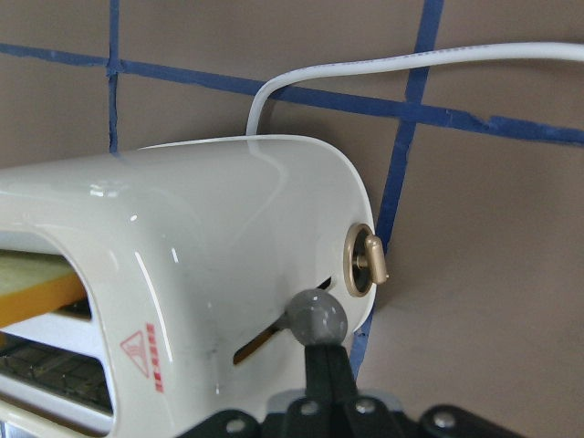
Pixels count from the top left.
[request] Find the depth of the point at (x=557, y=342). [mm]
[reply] From the viewpoint of this photo, the point at (x=557, y=342) is 227 millimeters away.
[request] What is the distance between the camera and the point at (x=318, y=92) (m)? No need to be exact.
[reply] In this image, the depth of the point at (x=318, y=92) is roughly 0.26 meters.
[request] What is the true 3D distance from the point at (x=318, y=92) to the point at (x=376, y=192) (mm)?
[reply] Between the point at (x=318, y=92) and the point at (x=376, y=192), the distance is 71 millimeters.
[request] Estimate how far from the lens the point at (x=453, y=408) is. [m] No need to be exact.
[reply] From the viewpoint of this photo, the point at (x=453, y=408) is 0.11 meters away.
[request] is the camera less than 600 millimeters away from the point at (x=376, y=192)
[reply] Yes.
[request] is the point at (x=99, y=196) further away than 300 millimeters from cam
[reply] No.
